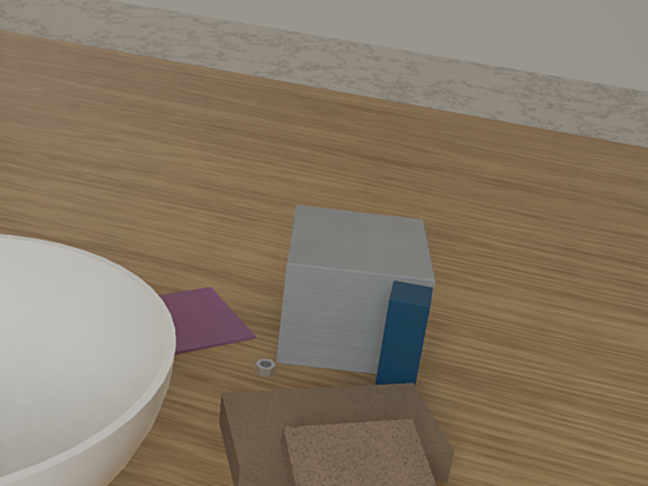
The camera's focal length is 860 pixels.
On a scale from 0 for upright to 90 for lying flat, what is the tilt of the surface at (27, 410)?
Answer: 52°
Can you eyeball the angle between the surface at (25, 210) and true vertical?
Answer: 90°
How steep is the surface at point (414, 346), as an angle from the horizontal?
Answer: 90°
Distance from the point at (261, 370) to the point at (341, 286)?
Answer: 8.3 cm
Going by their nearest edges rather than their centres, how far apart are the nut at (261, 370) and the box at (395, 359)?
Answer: 7.2 cm
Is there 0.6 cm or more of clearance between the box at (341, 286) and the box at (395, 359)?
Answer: no
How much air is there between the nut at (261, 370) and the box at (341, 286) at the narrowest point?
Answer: 0.7 cm
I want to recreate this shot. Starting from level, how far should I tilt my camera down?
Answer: 24°
